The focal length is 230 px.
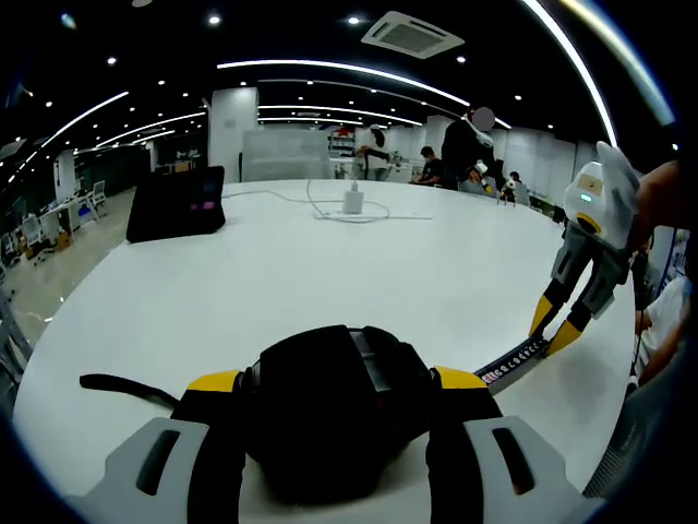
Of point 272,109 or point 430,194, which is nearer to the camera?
point 430,194

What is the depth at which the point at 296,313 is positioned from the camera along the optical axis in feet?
0.734

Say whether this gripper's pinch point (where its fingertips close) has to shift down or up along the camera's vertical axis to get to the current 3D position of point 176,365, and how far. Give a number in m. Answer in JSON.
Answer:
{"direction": "down", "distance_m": 0.026}

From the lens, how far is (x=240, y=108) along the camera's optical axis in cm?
375.8

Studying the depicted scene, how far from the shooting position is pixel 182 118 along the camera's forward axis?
360.3cm

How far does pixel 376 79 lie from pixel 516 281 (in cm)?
521.2

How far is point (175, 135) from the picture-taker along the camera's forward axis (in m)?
3.743

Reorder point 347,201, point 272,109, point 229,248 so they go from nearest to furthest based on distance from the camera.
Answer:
point 229,248 < point 347,201 < point 272,109

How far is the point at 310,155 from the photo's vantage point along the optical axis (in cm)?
110.3

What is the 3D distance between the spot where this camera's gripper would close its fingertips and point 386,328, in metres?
0.106

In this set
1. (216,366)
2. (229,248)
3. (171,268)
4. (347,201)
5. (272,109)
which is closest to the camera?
(216,366)

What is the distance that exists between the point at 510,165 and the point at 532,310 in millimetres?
6642

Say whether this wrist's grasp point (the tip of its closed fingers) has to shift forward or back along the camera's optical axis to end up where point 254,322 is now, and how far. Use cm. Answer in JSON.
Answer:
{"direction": "forward", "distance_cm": 9.1}

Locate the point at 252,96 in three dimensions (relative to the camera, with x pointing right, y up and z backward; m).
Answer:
(-1.956, 3.651, -3.707)

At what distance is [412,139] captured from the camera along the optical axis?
17.981 ft

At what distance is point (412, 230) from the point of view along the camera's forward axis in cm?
48.1

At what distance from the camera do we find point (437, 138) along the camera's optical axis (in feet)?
16.999

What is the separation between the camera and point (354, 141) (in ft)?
17.246

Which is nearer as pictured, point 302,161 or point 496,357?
point 496,357

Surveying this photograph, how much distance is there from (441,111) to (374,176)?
444.4 centimetres

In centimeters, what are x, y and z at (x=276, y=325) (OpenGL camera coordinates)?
(-6.3, -5.6, -20.6)

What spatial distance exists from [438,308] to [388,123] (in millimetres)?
6629

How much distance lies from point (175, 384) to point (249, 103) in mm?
5454

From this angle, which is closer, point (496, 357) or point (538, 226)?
point (496, 357)

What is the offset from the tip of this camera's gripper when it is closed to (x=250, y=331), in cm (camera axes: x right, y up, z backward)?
(-8.9, -0.2, -8.0)

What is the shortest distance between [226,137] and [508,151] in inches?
278.57

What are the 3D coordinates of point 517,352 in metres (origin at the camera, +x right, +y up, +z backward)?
(0.162, -0.080, -0.157)
